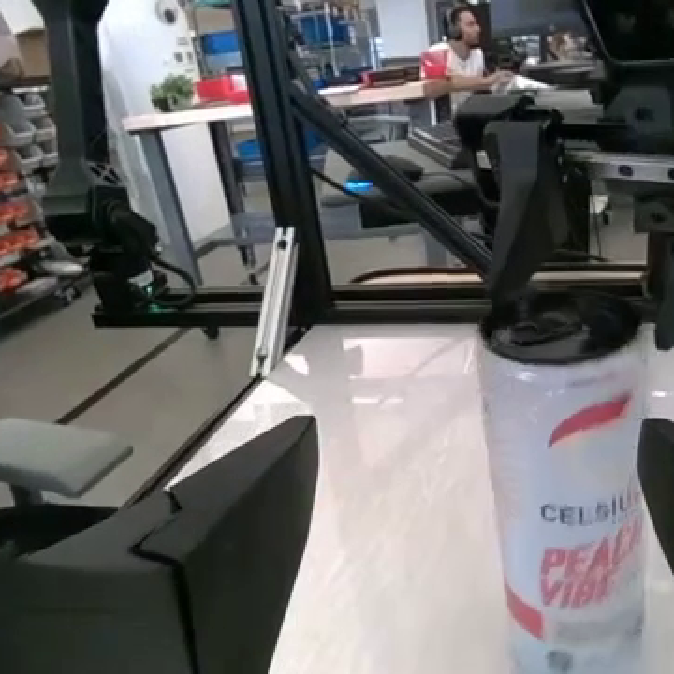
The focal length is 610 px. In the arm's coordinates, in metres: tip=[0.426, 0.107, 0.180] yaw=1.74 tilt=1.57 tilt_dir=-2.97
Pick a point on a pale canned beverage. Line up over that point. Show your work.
Pale canned beverage: pixel (560, 345)
Spot straight below the gripper: below the picture
Offset right in the picture ≈ 0.029 m
Offset up in the picture ≈ 0.073 m
Picture right, in the arm's axes = (cos(yaw), sin(yaw)) = (cos(1.74), sin(1.74)) = (-0.168, 0.986)
Picture up, in the arm's axes = (-sin(yaw), cos(yaw)) = (-0.986, -0.168)
Move = offset right × picture right + offset up × picture up = 0.029 × (-0.168, 0.986) + 0.073 × (-0.986, -0.168) = (-0.077, 0.016) m
Target = tip + move = (0.426, 0.107) + (-0.077, 0.016) = (0.349, 0.123) m
Length of the move = √((-0.077)² + 0.016²) = 0.079 m
Lined up to begin with (within 0.02 m)? 0.079 ≥ 0.02, so no
